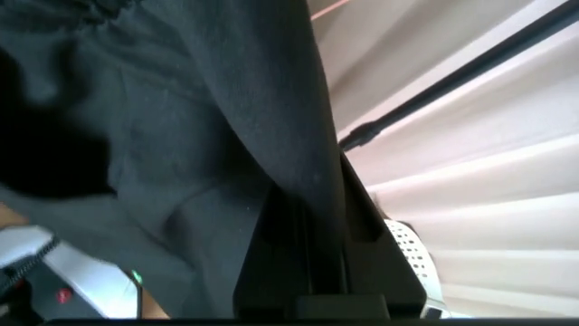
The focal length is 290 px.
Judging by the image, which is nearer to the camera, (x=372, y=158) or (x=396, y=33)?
(x=396, y=33)

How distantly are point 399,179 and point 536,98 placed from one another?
0.41 metres

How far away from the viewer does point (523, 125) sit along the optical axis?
54.5 centimetres

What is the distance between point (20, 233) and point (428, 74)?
105.1 cm

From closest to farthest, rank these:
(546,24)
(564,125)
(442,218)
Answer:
1. (546,24)
2. (564,125)
3. (442,218)

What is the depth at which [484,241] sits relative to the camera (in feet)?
2.65

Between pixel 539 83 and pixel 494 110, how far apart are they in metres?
0.08

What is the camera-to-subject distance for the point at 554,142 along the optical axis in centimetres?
53.0

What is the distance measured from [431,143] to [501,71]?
22.7 centimetres

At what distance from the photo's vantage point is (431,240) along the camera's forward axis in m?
0.97

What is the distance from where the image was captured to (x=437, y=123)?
66.6 cm

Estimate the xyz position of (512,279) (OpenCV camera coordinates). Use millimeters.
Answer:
(643, 333, 836)

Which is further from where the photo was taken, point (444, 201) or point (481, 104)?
point (444, 201)

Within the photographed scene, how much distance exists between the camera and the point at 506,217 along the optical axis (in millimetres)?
705

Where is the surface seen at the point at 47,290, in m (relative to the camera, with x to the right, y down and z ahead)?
(-0.611, 0.322, 0.737)

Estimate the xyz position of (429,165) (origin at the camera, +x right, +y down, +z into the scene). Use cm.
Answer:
(36.2, 0.5, 75.5)

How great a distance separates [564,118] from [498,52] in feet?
1.07

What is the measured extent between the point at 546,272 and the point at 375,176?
488 millimetres

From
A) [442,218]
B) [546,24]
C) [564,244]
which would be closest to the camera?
[546,24]

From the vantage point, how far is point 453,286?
1.04 m

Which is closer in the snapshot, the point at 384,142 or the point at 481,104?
the point at 481,104

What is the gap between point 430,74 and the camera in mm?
618

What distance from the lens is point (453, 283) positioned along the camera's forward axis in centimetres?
103.2
